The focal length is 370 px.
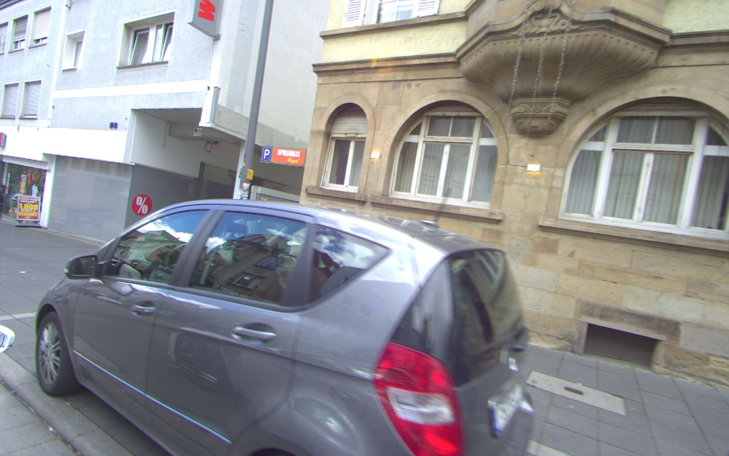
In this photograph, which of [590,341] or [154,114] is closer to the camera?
[590,341]

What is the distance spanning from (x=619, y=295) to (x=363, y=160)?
522cm

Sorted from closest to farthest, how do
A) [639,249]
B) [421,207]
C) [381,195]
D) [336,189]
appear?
[639,249]
[421,207]
[381,195]
[336,189]

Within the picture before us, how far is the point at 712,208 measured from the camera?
5.28m

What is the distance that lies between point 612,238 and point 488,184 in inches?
88.3

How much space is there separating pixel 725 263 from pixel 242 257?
5.70 metres

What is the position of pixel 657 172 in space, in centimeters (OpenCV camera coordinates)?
(438, -95, 564)

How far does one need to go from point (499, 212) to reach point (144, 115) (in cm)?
1117

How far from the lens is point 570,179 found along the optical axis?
580cm

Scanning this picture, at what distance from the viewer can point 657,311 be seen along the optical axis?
495 cm

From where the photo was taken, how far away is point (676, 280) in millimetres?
4846

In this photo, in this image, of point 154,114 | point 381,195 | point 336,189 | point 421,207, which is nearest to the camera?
point 421,207

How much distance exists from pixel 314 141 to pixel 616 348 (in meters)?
6.40

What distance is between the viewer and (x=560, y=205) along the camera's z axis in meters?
5.63

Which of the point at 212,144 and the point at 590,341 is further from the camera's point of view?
the point at 212,144

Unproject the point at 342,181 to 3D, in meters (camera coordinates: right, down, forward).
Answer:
(-0.55, -1.27, 8.69)

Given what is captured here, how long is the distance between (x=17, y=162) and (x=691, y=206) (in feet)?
74.0

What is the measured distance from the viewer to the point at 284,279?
11.9 feet

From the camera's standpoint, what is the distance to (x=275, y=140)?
37.5 ft

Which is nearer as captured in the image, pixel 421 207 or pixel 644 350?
pixel 644 350

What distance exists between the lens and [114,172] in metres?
12.2

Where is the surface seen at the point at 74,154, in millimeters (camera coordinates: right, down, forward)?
(-10121, -2814, 13005)

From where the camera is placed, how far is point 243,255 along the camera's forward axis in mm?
2164
